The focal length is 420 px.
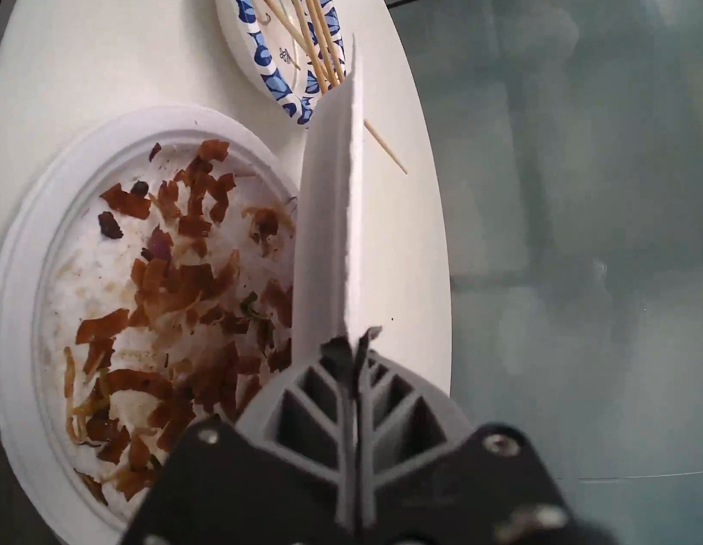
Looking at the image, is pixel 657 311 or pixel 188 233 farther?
pixel 657 311

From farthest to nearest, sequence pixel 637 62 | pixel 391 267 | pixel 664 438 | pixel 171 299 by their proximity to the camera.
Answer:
pixel 637 62
pixel 664 438
pixel 391 267
pixel 171 299

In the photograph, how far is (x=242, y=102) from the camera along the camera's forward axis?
29.8 cm

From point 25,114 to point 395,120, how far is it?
1.913 ft

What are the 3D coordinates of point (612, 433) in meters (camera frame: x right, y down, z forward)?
(0.542, 0.343, 0.825)

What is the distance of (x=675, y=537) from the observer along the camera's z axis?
72.6 centimetres

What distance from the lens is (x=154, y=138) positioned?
0.648ft

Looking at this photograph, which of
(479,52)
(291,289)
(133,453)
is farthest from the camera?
(479,52)

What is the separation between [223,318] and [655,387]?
918mm

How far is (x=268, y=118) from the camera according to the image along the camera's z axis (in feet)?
1.077

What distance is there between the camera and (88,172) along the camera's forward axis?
0.162 m

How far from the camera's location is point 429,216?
2.687ft

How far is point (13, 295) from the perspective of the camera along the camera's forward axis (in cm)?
13.3

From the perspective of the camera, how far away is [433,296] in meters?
0.799

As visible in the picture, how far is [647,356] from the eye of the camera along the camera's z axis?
82.2cm

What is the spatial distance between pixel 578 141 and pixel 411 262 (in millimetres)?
608

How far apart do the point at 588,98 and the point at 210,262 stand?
1.061 metres

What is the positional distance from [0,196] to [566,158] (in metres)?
1.073

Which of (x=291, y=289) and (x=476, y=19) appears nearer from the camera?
(x=291, y=289)

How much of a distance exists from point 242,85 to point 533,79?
0.986m

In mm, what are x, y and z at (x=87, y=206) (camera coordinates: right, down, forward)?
(-119, -29, 177)

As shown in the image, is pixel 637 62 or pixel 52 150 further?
pixel 637 62

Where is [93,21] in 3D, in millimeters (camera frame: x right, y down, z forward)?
(-132, -126, 184)
